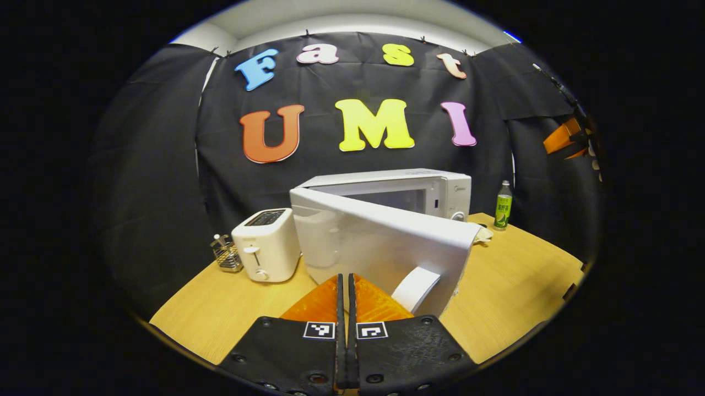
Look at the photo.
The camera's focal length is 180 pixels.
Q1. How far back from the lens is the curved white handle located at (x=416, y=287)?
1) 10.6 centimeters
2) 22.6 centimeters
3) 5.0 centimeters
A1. 1)

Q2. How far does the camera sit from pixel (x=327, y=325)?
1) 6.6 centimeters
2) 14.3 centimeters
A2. 1)

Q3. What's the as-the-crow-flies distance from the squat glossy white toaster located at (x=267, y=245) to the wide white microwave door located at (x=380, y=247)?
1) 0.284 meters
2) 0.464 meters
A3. 1)

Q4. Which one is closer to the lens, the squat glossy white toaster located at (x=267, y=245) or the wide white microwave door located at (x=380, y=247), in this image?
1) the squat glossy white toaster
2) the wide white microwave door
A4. 2)

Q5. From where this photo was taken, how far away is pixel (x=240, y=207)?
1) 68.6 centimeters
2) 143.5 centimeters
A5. 1)

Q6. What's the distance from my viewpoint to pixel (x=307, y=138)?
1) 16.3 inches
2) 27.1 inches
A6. 2)

